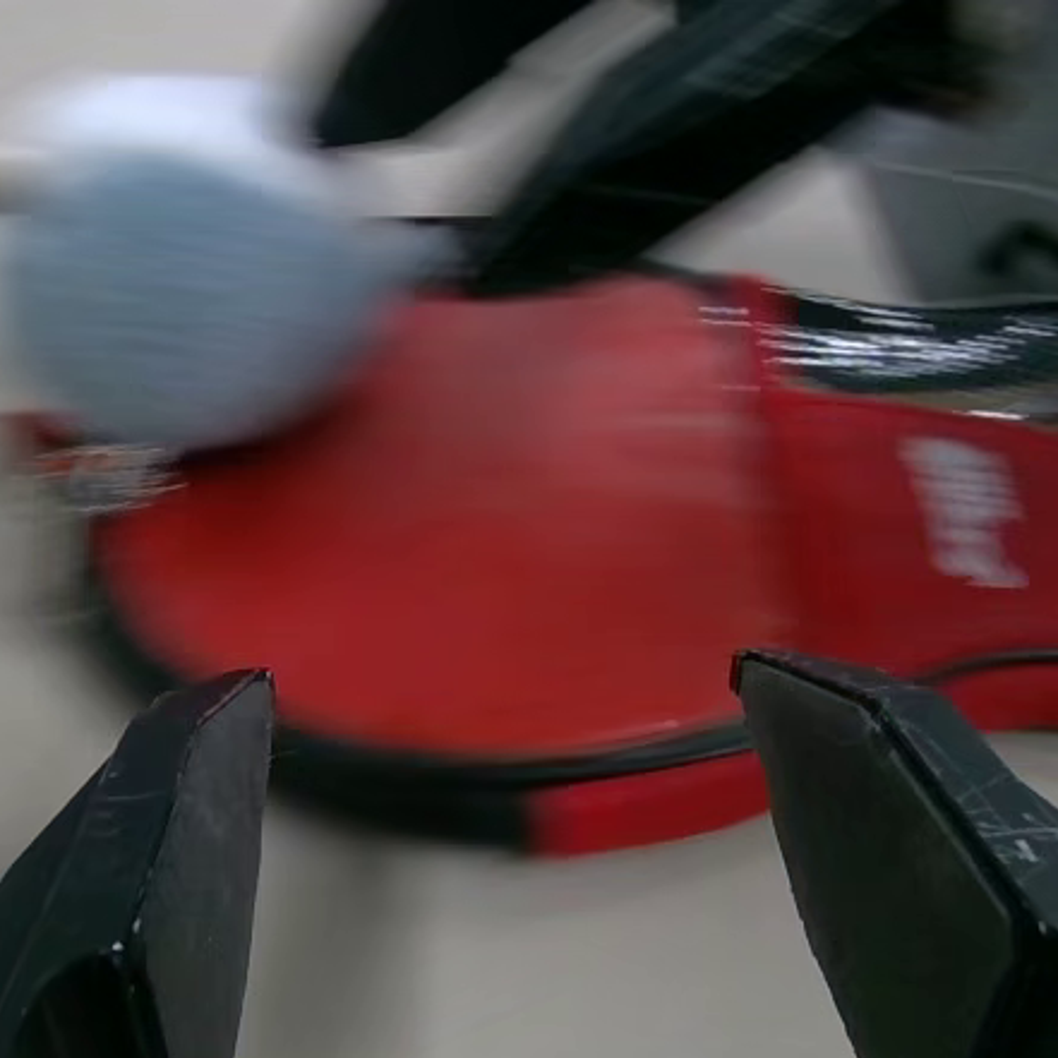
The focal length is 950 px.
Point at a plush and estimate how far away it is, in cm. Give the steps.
Position in the image: (176, 267)
Edge pixels: (33, 387), (287, 112)
Size in pixels = sqrt((287 - 33)**2 + (387 - 112)**2) = 374 px
Actual size ~ 6.6 cm
Depth = focal length * actual size / size in pixels = 950 * 6.6 / 374 = 16.8 cm
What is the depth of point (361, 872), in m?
0.155
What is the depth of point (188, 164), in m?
0.150
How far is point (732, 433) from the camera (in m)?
0.210
